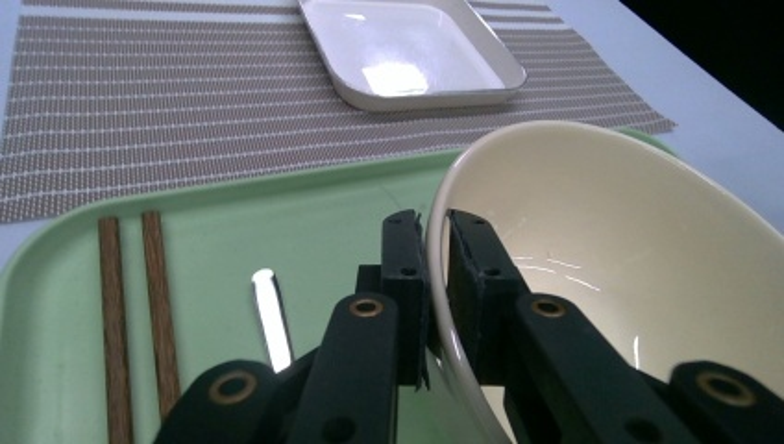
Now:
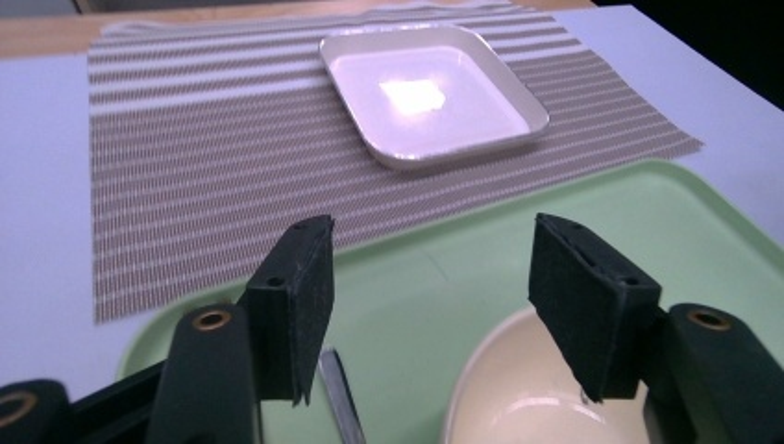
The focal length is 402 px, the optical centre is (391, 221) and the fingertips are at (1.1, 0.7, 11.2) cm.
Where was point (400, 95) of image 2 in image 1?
[375, 43]
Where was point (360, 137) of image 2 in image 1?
[327, 75]
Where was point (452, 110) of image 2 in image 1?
[427, 61]
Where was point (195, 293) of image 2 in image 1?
[116, 197]
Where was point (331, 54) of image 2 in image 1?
out of view
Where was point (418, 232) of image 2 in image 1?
[379, 166]
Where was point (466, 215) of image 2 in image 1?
[432, 155]
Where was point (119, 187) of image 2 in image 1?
[44, 91]
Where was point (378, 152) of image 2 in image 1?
[344, 86]
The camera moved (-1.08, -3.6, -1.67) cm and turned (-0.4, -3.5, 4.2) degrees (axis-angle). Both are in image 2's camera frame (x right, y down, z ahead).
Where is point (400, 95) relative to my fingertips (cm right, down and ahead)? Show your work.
In image 1: (375, 43)
Lens distortion: small
Corrected for the turn = (375, 43) rotated by (0.4, 3.5, -4.2) degrees = (386, 41)
Parallax in y = 41 − 95 = -54 px
Pixels from centre = 41 − 221 = -180 px
Depth = (focal length × move down − pixels from centre × move ahead) ÷ parallax = (402 × (-3.6) − (-180) × (-1.67)) ÷ (-54) = (-1447.2 − 300.6) ÷ (-54) = -1747.8 ÷ (-54) = 32.4 cm
Right of the camera = (x − centre x) × depth ÷ focal length = (400 − 391) × 32.4 ÷ 402 = 0.7 cm
Down from the camera = (y − centre y) × depth ÷ focal length = (95 − 221) × 32.4 ÷ 402 = -10.2 cm
Offset = (right, down, depth) − fingertips = (0.7, -10.2, 32.4) − (1.1, 0.7, 11.2) = (-0.4, -10.9, 21.2) cm
If I closed now, would that point be between the fingertips? no
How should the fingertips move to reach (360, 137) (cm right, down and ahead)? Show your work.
In image 1: (327, 75)
Lens distortion: small
Corrected for the turn = (327, 75) rotated by (0.4, 3.5, -4.2) degrees = (341, 77)
Parallax in y = 77 − 137 = -60 px
Pixels from centre = 77 − 221 = -144 px
Depth = (focal length × move down − pixels from centre × move ahead) ÷ parallax = (402 × (-3.6) − (-144) × (-1.67)) ÷ (-60) = (-1447.2 − 240.48) ÷ (-60) = -1687.68 ÷ (-60) = 28.1 cm
Right of the camera = (x − centre x) × depth ÷ focal length = (360 − 391) × 28.1 ÷ 402 = -2.2 cm
Down from the camera = (y − centre y) × depth ÷ focal length = (137 − 221) × 28.1 ÷ 402 = -5.9 cm
Offset = (right, down, depth) − fingertips = (-2.2, -5.9, 28.1) − (1.1, 0.7, 11.2) = (-3.3, -6.6, 16.9) cm
If I closed now, would that point be between the fingertips? no
